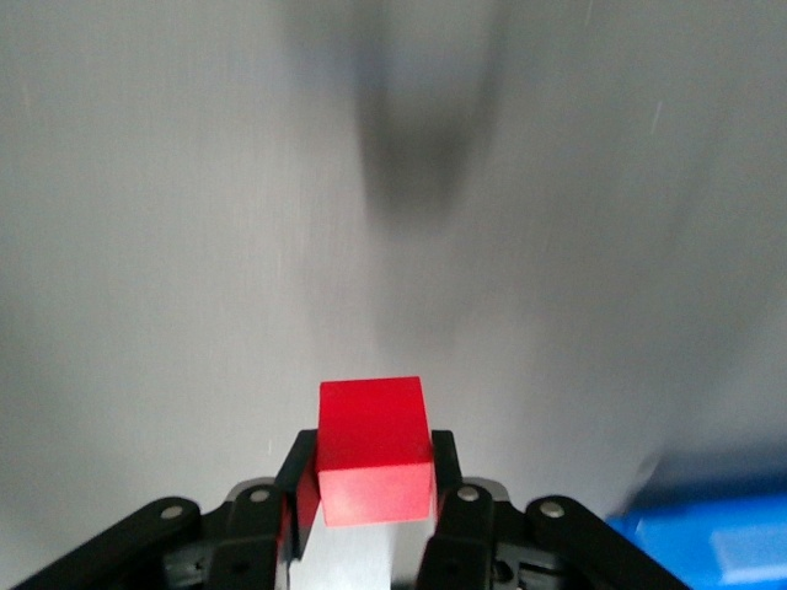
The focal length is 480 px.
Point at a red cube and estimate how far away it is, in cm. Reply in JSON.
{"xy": [375, 467], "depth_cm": 13.7}
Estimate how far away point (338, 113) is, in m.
0.185
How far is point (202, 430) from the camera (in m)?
0.300
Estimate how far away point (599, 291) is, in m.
0.254
